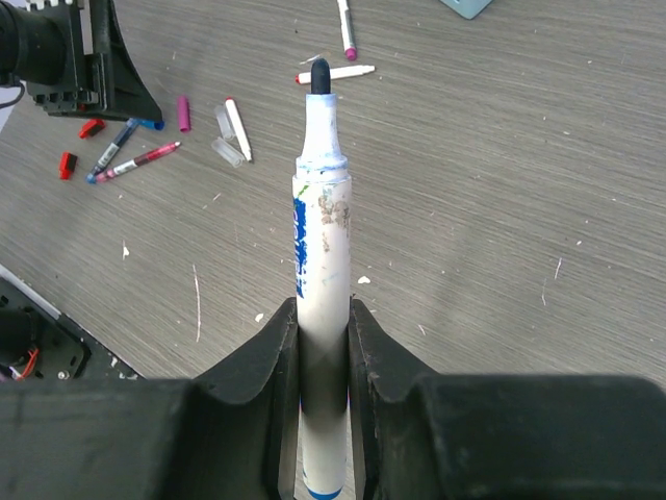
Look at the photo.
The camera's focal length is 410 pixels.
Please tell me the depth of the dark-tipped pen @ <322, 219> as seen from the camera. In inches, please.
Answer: roughly 3.9 inches
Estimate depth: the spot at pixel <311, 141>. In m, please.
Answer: roughly 0.097 meters
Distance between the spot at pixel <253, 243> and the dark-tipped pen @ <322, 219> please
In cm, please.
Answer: roughly 31.3 centimeters
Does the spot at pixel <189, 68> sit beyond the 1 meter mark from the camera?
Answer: no
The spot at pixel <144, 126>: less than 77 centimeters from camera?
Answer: yes
